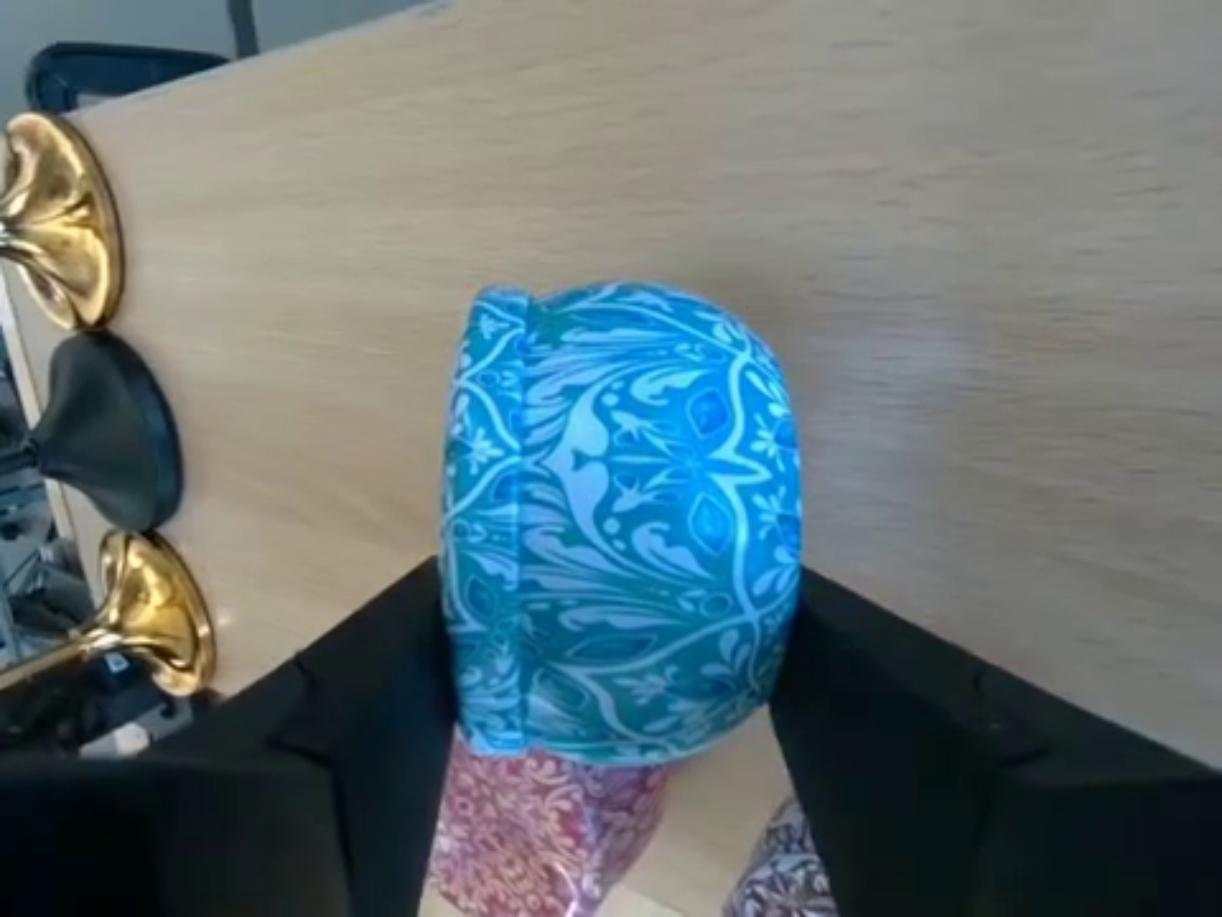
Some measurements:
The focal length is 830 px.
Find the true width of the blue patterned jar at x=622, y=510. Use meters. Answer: I'd estimate 0.038 meters.
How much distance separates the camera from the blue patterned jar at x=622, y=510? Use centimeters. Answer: Roughly 8.5 centimeters.
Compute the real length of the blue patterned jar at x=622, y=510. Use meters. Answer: Roughly 0.056 meters.
